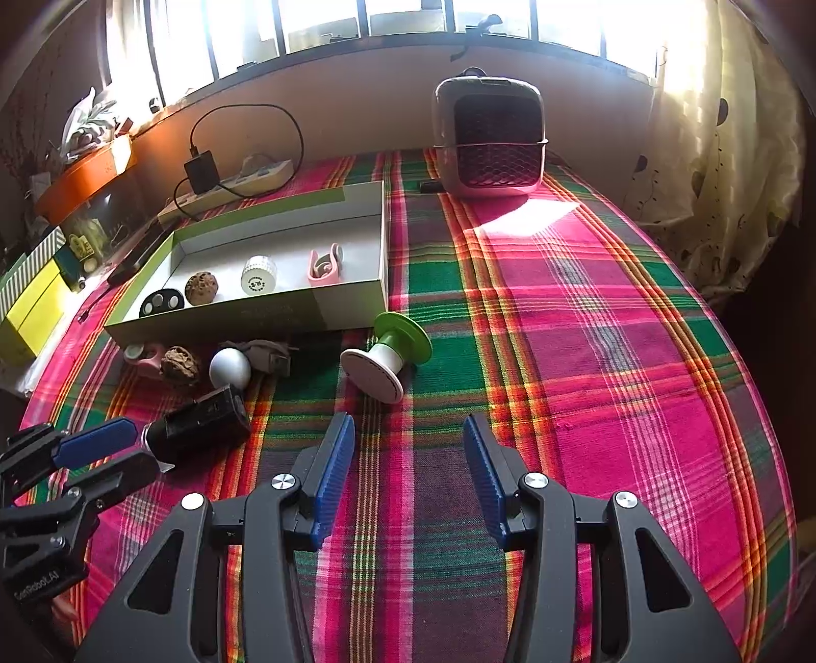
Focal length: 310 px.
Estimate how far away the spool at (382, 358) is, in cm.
14.8
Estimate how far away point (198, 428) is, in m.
0.13
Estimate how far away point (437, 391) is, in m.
0.15
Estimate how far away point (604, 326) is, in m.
0.17
